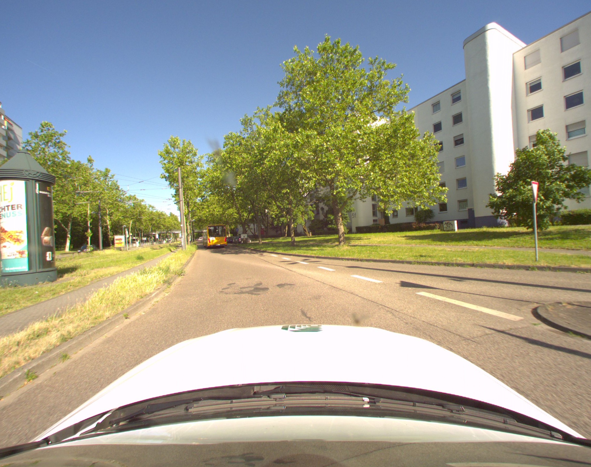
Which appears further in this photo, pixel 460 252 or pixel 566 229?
pixel 566 229

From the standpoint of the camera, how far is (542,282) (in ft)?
20.0

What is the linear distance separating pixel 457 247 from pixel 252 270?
40.9 ft

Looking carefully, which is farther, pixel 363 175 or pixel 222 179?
pixel 222 179

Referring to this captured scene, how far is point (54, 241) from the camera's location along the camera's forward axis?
1046 centimetres

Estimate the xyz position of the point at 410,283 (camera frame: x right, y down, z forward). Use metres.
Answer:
(3.15, 1.34, 6.75)

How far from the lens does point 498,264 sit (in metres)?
8.77

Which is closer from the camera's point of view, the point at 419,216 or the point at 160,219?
the point at 419,216

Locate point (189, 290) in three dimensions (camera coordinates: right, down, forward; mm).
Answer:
(-3161, 1652, 7374)

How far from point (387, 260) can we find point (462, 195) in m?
26.6

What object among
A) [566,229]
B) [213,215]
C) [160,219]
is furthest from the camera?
[160,219]

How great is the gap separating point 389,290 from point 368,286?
717 mm

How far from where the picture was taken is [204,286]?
774 centimetres

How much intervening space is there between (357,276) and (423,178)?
13533 millimetres

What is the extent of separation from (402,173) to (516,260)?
1057 cm

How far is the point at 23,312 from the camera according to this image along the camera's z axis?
5606 mm

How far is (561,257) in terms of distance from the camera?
890 centimetres

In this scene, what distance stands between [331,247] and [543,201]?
530 inches

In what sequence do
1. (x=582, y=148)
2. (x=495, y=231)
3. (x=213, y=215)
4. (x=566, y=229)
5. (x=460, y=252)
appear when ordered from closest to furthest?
(x=460, y=252) < (x=566, y=229) < (x=495, y=231) < (x=582, y=148) < (x=213, y=215)

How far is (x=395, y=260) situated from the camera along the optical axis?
452 inches

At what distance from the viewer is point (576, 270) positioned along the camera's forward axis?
7432 mm

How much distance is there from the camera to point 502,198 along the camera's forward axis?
16.5 m

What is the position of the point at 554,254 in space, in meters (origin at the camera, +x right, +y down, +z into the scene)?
(10.32, 0.81, 9.70)
